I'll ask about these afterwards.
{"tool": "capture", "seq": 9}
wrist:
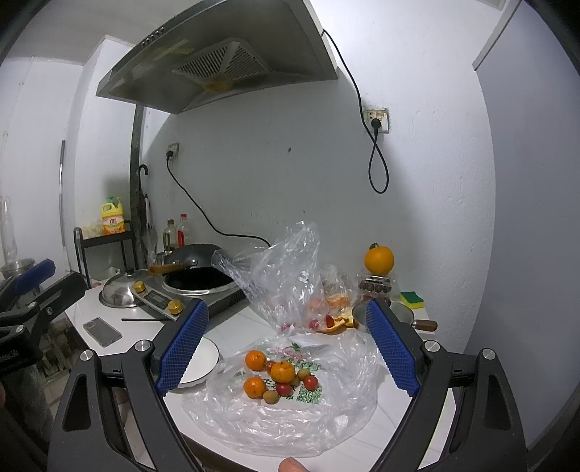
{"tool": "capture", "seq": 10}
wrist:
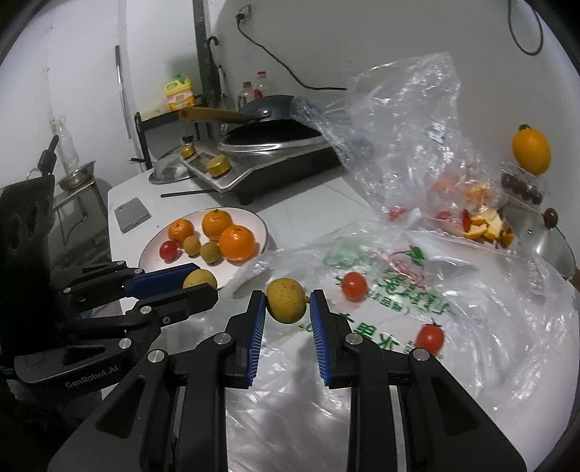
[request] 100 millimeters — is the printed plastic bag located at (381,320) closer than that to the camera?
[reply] no
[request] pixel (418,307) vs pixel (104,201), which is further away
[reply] pixel (104,201)
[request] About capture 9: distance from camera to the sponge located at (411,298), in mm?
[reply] 668 millimeters
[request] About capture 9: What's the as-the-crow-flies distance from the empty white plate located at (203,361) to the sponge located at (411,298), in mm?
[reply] 672 millimeters
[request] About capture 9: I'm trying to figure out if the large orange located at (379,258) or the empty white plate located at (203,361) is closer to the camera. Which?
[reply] the empty white plate
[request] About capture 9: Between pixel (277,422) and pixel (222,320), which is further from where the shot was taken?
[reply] pixel (222,320)
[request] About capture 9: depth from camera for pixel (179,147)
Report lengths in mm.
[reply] 1023 millimeters
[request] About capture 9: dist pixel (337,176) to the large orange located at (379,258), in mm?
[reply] 328 millimeters
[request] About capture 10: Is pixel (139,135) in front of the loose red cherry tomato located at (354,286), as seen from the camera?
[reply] no
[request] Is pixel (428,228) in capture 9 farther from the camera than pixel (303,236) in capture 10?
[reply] yes
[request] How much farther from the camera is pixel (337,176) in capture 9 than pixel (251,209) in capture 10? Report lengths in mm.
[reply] 377 millimeters
